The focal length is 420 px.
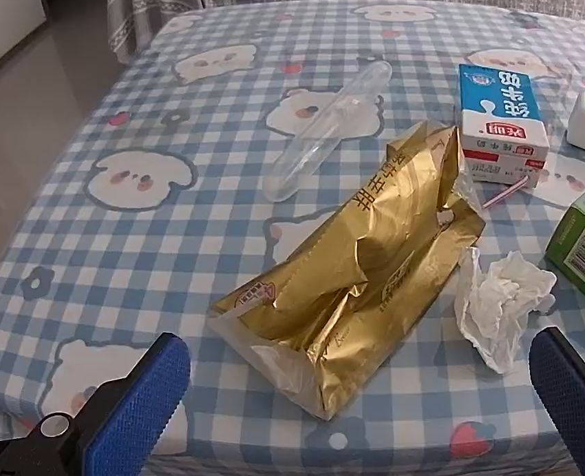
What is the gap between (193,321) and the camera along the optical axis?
9.38 inches

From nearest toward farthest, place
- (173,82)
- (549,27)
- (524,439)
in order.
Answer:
(524,439), (173,82), (549,27)

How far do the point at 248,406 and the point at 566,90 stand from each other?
0.42m

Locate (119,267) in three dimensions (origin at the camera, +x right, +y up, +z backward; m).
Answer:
(-0.118, -0.020, -0.271)

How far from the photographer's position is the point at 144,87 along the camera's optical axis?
437mm

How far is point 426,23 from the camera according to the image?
0.49m

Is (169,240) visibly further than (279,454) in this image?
Yes

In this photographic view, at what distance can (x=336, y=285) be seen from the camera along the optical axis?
0.534 feet

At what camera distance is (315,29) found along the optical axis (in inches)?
19.31

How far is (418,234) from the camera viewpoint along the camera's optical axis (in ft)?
0.64

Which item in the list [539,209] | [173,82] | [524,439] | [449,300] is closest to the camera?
[524,439]

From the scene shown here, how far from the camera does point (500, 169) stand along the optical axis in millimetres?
269

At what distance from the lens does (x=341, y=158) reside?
12.46 inches

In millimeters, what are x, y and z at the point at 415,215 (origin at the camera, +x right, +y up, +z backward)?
(56, 10, -188)

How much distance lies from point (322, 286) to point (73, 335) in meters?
0.18

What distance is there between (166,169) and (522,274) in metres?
0.27

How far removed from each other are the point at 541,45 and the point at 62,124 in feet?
5.39

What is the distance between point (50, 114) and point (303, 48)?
1575mm

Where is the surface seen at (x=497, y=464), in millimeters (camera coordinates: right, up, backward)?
(110, -130, -193)

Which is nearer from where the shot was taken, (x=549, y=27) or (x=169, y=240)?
(x=169, y=240)

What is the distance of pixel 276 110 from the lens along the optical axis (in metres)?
0.37

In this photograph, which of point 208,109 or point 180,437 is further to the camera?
point 208,109

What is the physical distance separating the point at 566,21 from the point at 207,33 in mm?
548
